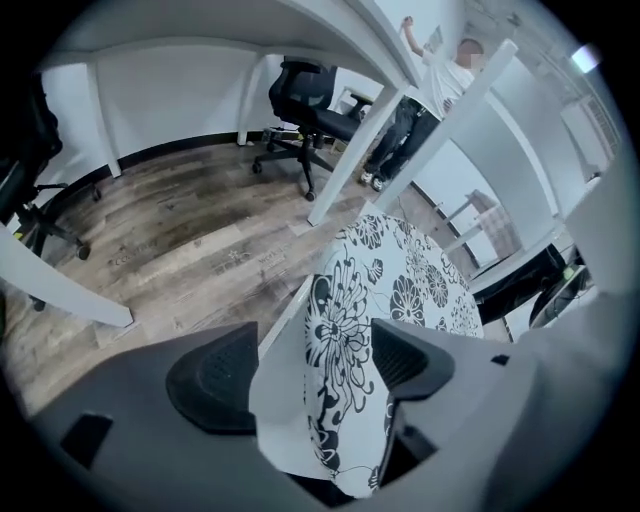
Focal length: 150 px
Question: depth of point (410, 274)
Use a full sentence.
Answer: From where the picture was taken, point (410, 274) is about 20.2 cm away.

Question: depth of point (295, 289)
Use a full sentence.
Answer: From where the picture was taken, point (295, 289) is about 56.7 cm away.

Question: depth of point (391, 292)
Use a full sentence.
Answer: From where the picture was taken, point (391, 292) is about 16.7 cm away.

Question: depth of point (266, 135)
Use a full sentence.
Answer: From where the picture was taken, point (266, 135) is about 94.2 cm away.

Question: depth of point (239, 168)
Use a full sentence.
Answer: From where the picture was taken, point (239, 168) is about 75.3 cm away.

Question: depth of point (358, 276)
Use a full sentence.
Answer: From where the picture was taken, point (358, 276) is about 14.5 cm away.

